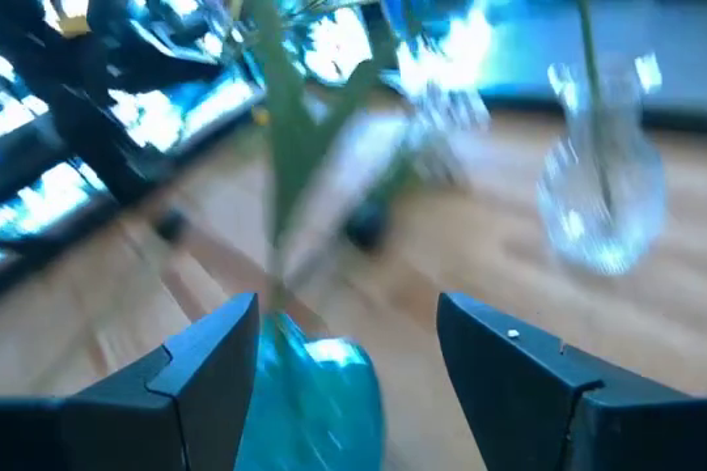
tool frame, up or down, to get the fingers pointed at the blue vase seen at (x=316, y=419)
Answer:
down
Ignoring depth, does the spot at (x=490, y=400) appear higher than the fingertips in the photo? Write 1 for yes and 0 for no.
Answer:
0
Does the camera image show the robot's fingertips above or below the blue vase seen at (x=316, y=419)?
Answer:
above
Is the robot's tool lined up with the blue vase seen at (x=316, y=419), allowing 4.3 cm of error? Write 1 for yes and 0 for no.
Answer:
0
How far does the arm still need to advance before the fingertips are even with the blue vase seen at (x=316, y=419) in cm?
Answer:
7.0
